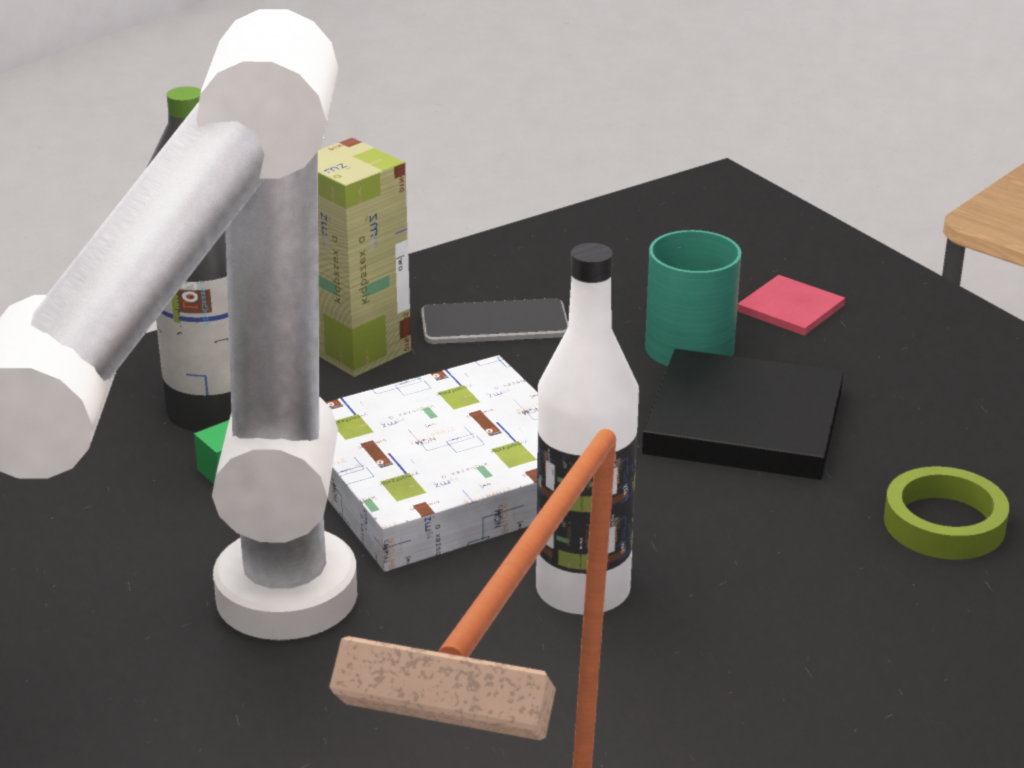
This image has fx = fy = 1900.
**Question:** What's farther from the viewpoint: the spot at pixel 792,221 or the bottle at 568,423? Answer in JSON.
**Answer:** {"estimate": "spot at pixel 792,221"}

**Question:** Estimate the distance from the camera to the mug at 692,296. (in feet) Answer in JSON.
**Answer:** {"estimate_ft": 5.8}

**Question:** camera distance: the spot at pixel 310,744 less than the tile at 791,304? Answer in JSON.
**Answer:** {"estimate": true}

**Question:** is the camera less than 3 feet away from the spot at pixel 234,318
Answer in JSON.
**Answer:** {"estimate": false}

